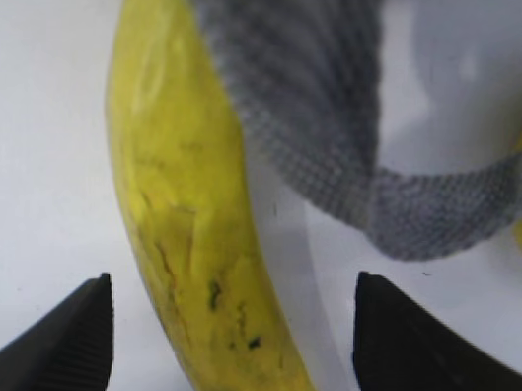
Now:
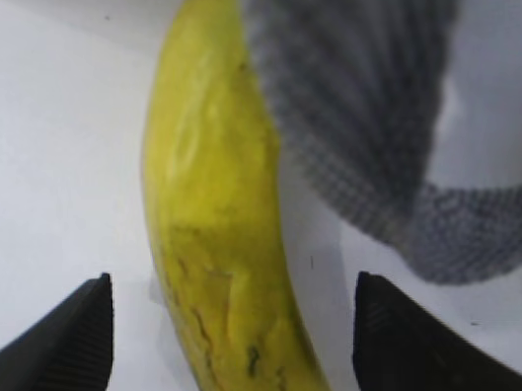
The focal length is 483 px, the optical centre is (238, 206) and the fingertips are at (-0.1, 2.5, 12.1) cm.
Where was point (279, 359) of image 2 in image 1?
[240, 295]
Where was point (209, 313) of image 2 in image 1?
[172, 247]
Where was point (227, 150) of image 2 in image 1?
[192, 86]
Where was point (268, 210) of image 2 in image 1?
[234, 152]
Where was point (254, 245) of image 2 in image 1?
[218, 182]
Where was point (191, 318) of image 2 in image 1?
[155, 252]
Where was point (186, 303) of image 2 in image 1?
[149, 237]
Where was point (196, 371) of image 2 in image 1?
[159, 305]
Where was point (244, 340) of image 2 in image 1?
[206, 275]
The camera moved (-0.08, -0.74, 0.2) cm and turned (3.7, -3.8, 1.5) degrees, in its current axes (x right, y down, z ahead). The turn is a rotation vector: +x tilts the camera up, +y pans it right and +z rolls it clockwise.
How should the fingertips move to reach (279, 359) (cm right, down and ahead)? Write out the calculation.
Same point in image 1: (240, 295)
Lens distortion: small
With the camera's turn undone = (240, 295) rotated by (-3.7, 3.8, -1.5) degrees = (275, 327)
Shift in y = 327 - 359 = -32 px
Pixels from centre = 327 - 206 = 121 px
Depth = (focal length * move down - pixels from centre * move ahead) / shift = (483 * (-0.74) - 121 * 0.2) / (-32) = (-357.42 - 24.2) / (-32) = -381.62 / (-32) = 11.9 cm
Right of the camera = (x - centre x) * depth / focal length = (279 - 238) * 11.9 / 483 = 1.0 cm
Down from the camera = (y - centre y) * depth / focal length = (359 - 206) * 11.9 / 483 = 3.8 cm
Offset = (right, down, depth) - fingertips = (1.0, 3.8, 11.9) - (-0.1, 2.5, 12.1) = (1.1, 1.3, -0.2) cm
Would the fingertips close on that exact spot? maybe
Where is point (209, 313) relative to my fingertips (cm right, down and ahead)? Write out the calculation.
Same point in image 1: (172, 247)
Lens distortion: small
With the camera's turn undone = (172, 247) rotated by (-3.7, 3.8, -1.5) degrees = (206, 280)
Shift in y = 280 - 313 = -33 px
Pixels from centre = 280 - 206 = 74 px
Depth = (focal length * move down - pixels from centre * move ahead) / shift = (483 * (-0.74) - 74 * 0.2) / (-33) = (-357.42 - 14.8) / (-33) = -372.22 / (-33) = 11.3 cm
Right of the camera = (x - centre x) * depth / focal length = (209 - 238) * 11.3 / 483 = -0.7 cm
Down from the camera = (y - centre y) * depth / focal length = (313 - 206) * 11.3 / 483 = 2.5 cm
Offset = (right, down, depth) - fingertips = (-0.7, 2.5, 11.3) - (-0.1, 2.5, 12.1) = (-0.6, 0.0, -0.8) cm
Would the fingertips close on that exact spot? yes
